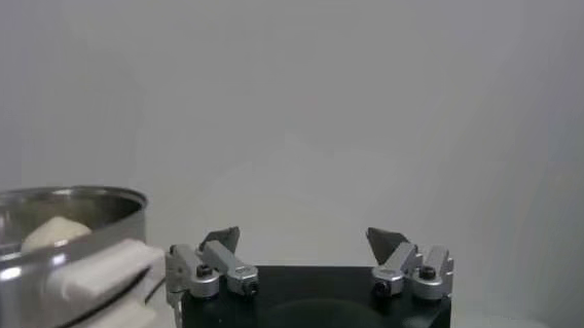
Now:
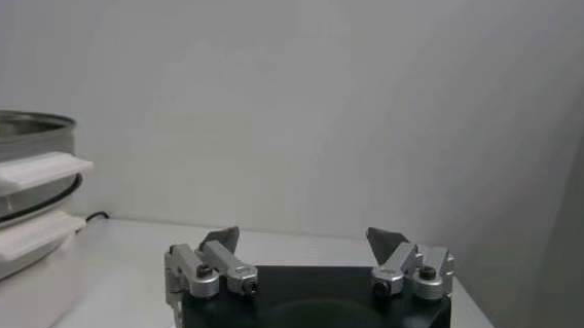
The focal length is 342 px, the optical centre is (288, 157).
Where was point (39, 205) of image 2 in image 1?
[112, 298]
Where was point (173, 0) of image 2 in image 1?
[237, 63]
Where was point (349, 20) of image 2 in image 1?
[422, 67]
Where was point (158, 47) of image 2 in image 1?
[224, 110]
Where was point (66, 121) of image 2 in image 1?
[138, 197]
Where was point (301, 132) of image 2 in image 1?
[375, 189]
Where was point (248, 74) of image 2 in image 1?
[315, 131]
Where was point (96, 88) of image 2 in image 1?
[165, 153]
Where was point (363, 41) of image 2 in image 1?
[440, 89]
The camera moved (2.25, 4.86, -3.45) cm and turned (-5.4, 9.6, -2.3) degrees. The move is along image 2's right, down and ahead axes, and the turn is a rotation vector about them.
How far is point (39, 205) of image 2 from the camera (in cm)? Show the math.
In image 1: (112, 298)
Lens distortion: small
Corrected for the turn = (112, 298) rotated by (5.4, -9.6, 2.3) degrees = (34, 266)
Shift in y = 266 - 205 = 61 px
Pixels from centre = 266 - 157 = 109 px
Depth = (focal length * move down - pixels from centre * move ahead) / shift = (342 * 4.86 - 109 * (-3.45)) / 61 = (1662.12 - (-376.05)) / 61 = 2038.17 / 61 = 33.4 cm
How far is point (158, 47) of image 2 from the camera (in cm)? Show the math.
In image 1: (224, 110)
Lens distortion: small
Corrected for the turn = (224, 110) rotated by (5.4, -9.6, 2.3) degrees = (163, 70)
Shift in y = 70 - 47 = 23 px
Pixels from centre = 70 - 157 = -87 px
Depth = (focal length * move down - pixels from centre * move ahead) / shift = (342 * 4.86 - (-87) * (-3.45)) / 23 = (1662.12 - 300.15) / 23 = 1361.97 / 23 = 59.2 cm
